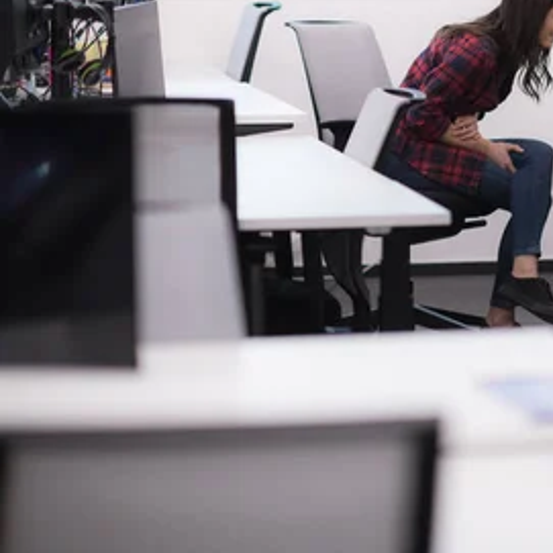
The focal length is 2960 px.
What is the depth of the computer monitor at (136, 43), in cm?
666.2
